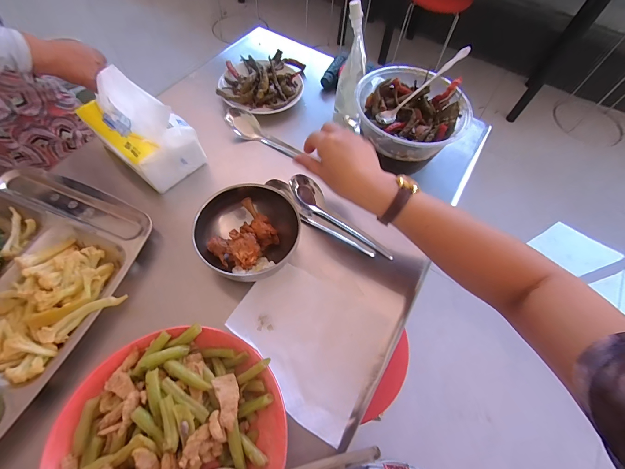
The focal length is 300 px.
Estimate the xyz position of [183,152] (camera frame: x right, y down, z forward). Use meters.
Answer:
(-0.180, -0.115, 0.413)

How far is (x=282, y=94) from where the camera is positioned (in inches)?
20.50

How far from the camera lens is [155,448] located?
0.247 meters

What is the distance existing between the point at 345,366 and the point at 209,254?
0.206 metres

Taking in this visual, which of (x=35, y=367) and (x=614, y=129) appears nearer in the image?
(x=35, y=367)

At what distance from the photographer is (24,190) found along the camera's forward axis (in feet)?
1.299

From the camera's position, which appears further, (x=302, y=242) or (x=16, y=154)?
(x=16, y=154)

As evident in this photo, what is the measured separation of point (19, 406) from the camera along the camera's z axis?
0.925 feet

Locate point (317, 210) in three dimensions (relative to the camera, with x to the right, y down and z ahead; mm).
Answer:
(7, -35, 420)

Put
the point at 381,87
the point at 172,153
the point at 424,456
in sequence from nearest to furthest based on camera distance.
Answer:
1. the point at 172,153
2. the point at 381,87
3. the point at 424,456

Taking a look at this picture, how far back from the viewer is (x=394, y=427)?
100.0 centimetres

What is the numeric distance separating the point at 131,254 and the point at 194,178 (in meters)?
0.151

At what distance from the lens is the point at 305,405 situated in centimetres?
30.9

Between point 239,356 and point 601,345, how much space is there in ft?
0.974

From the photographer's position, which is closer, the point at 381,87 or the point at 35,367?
the point at 35,367

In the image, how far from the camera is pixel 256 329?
1.121ft

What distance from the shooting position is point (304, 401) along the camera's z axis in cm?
31.1

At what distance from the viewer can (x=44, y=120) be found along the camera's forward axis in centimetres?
64.4

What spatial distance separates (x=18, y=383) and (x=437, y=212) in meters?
0.459

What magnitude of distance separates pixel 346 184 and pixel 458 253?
14.5 cm

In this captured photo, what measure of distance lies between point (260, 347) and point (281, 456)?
0.105 m

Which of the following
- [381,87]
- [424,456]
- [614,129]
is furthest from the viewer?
[614,129]

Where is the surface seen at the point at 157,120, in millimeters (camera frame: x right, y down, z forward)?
(-210, -153, 400)
